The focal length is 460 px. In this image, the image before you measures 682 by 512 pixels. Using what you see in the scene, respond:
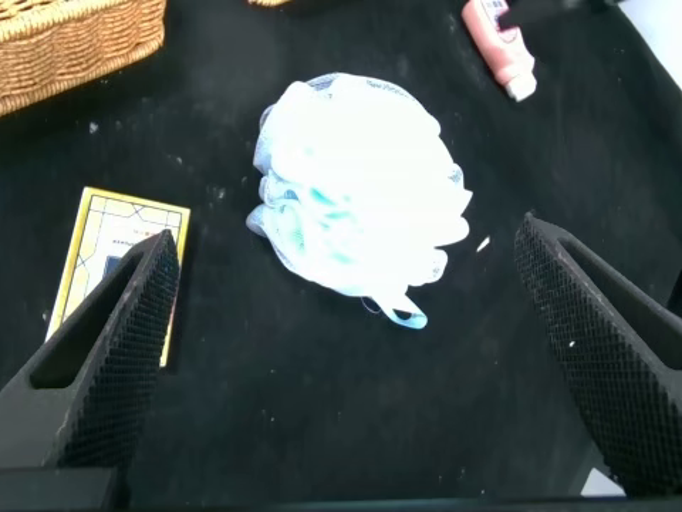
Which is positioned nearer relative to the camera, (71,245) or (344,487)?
(71,245)

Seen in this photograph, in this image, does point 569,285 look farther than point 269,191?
No

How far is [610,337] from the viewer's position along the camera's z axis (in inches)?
3.50

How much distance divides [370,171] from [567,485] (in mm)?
307

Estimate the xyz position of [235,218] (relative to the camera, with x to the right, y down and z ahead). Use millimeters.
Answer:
(-74, -26, 314)

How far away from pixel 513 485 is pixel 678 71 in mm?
641

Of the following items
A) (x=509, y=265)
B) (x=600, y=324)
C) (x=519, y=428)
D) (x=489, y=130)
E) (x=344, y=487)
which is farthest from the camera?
(x=489, y=130)

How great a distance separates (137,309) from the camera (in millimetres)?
90

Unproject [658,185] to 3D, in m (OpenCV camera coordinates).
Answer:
(0.379, -0.085, 0.573)

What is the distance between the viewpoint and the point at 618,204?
52.6 centimetres

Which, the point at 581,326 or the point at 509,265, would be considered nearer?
the point at 581,326

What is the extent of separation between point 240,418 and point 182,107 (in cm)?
21.6

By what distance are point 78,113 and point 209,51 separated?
11.0cm

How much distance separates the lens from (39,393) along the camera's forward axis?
0.069m

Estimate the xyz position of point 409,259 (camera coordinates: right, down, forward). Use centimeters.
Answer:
(4.2, 0.2, 28.6)

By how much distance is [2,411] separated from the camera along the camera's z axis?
0.066 metres

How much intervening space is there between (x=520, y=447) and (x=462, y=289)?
130 mm

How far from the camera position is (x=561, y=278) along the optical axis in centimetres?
10.4

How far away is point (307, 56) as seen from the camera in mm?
385

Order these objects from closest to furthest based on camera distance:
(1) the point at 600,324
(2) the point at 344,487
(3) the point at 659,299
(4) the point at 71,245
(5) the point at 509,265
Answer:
(1) the point at 600,324 → (4) the point at 71,245 → (2) the point at 344,487 → (5) the point at 509,265 → (3) the point at 659,299

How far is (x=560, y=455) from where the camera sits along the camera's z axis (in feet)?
1.264

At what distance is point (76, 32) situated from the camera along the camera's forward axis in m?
0.249
